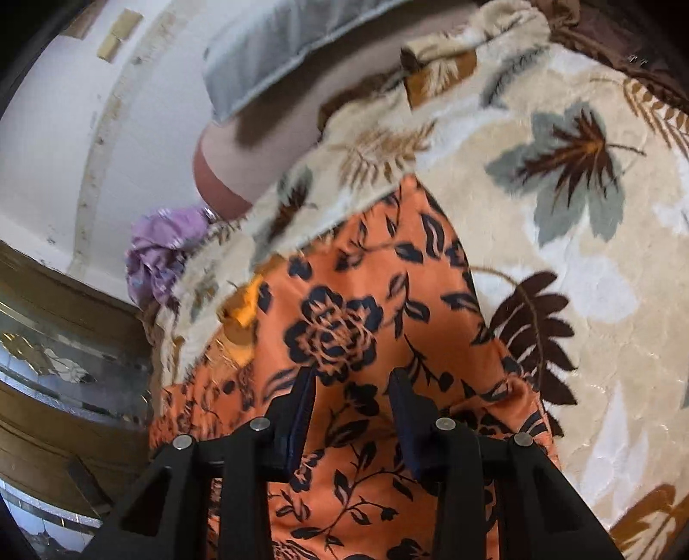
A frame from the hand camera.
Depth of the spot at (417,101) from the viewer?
About 27.8 centimetres.
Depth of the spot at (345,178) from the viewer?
About 31.1 centimetres.
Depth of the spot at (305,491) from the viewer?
About 18.5 centimetres.
